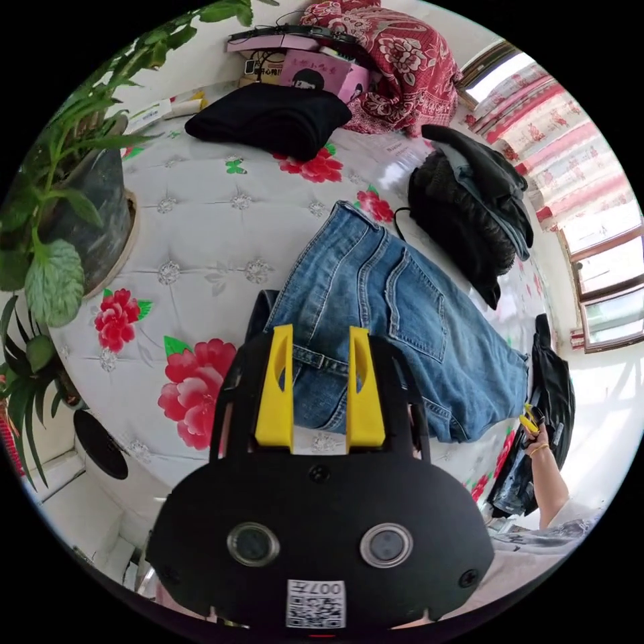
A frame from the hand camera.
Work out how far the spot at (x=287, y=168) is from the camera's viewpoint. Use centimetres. Somewhere near 28.9cm.
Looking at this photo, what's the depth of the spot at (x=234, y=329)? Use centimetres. The spot at (x=234, y=329) sits about 22.7cm away.
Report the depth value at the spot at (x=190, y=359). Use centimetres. It's roughly 20.2cm from the lens.
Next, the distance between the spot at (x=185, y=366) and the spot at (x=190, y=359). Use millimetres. Best guess: 12mm.
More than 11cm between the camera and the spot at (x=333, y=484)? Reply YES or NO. NO.
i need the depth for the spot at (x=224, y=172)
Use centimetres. I'd say 24.8cm.
